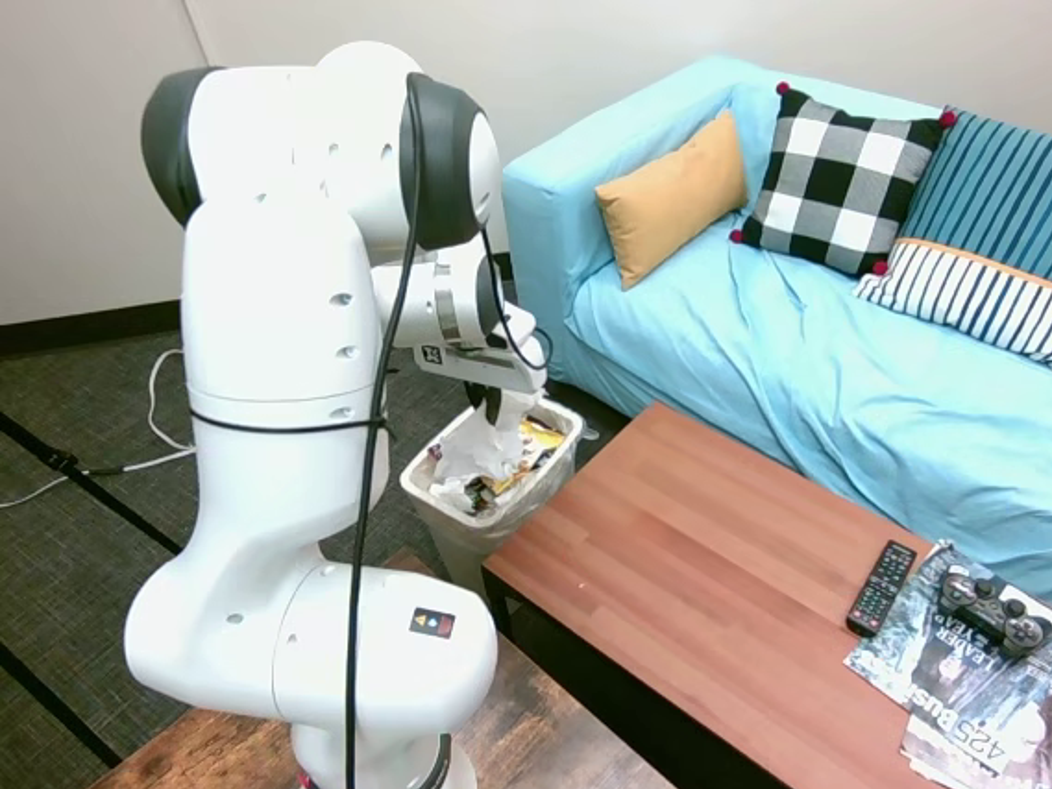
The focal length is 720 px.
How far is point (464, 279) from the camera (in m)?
0.832
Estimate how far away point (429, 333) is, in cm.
84.7
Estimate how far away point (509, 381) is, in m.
1.019
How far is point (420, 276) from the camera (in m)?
0.836
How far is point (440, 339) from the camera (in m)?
0.860
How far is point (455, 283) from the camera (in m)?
0.831
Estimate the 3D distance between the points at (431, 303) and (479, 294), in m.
0.056
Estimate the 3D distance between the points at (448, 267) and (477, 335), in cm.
8.6
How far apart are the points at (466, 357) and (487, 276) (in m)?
0.203
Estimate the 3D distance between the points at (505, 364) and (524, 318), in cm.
7.0
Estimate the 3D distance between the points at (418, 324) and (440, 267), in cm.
7.3
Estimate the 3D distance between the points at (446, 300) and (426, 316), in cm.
3.1
